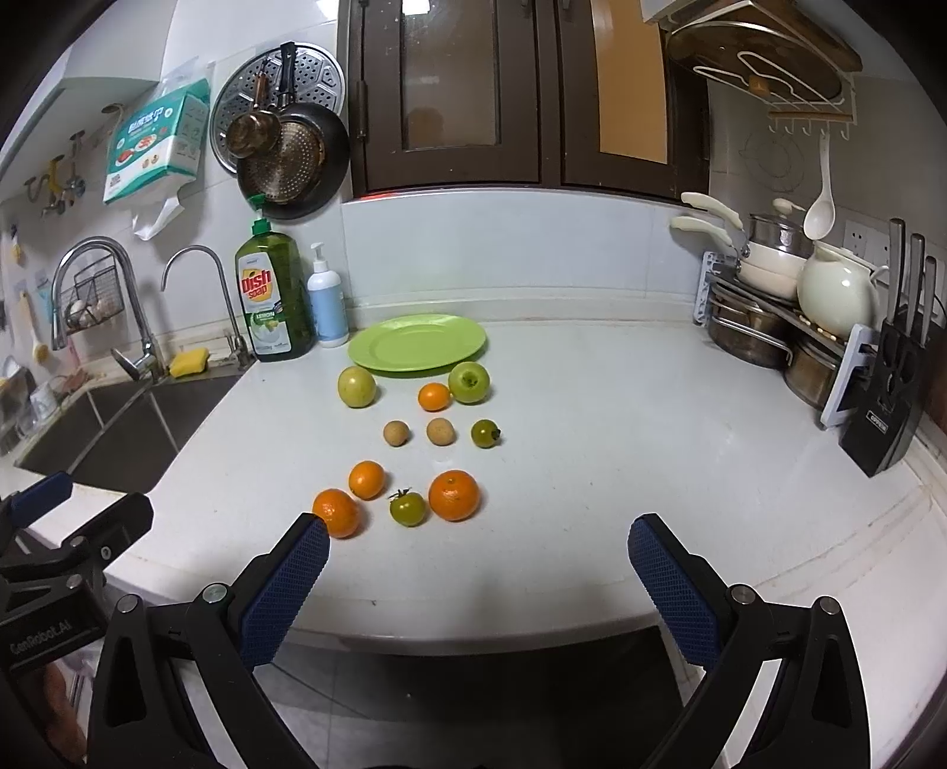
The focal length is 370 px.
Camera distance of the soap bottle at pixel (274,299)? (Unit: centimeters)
The depth is 51.8 cm.

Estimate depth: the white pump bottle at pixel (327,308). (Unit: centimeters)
The camera is 57.1 cm from the white pump bottle at pixel (327,308).

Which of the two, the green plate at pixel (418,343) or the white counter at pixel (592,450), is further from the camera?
The green plate is the farther one.

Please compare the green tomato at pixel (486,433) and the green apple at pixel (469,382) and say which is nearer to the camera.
Going with the green tomato.

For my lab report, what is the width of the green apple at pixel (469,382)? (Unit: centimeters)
Something like 5.0 cm.

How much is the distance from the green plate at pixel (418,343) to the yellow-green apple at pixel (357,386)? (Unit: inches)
Looks like 7.8 in.

